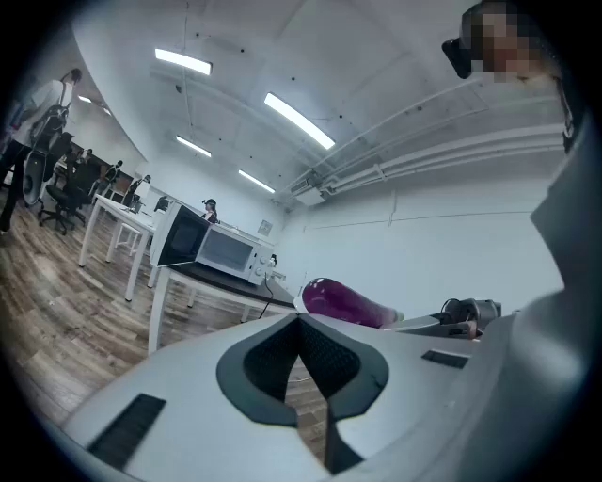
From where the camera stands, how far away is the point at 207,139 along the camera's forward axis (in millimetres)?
3228

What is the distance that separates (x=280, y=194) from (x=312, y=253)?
252.6cm

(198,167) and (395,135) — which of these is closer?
(395,135)

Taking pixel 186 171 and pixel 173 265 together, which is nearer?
pixel 173 265

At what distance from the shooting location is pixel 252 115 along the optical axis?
7.755 ft

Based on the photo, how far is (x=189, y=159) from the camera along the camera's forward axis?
3.649 meters

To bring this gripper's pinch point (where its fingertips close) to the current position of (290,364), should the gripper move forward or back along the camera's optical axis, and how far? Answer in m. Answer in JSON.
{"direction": "back", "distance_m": 0.025}

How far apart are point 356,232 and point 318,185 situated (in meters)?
1.581

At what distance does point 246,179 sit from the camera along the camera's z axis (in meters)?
4.514

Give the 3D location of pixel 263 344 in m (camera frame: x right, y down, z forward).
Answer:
(-0.020, 0.054, 0.064)

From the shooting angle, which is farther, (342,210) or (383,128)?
(342,210)

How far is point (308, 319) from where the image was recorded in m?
0.093

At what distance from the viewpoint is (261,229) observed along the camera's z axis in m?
5.087

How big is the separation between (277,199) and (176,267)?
486.5 cm

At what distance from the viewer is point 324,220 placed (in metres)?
3.569

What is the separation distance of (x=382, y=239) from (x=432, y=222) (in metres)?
0.770

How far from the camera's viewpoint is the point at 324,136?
1778mm

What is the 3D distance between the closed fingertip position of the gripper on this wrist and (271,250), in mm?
780

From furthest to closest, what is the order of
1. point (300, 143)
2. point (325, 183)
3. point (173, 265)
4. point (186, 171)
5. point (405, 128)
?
1. point (186, 171)
2. point (325, 183)
3. point (300, 143)
4. point (405, 128)
5. point (173, 265)

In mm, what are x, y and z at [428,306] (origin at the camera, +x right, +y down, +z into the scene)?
(1399, 723, 1180)

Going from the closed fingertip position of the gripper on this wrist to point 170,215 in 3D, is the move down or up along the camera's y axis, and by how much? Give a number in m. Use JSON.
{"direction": "up", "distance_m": 0.143}

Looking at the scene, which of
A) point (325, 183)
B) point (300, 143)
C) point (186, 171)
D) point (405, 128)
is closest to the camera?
point (405, 128)

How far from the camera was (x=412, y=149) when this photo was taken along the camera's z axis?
6.193ft

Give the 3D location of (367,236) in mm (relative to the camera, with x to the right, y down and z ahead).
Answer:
(1131, -76, 2331)

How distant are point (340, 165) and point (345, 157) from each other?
0.265 metres

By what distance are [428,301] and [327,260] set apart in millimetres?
1900

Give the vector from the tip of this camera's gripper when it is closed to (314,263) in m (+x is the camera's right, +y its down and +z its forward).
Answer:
(0.276, 0.441, 3.046)
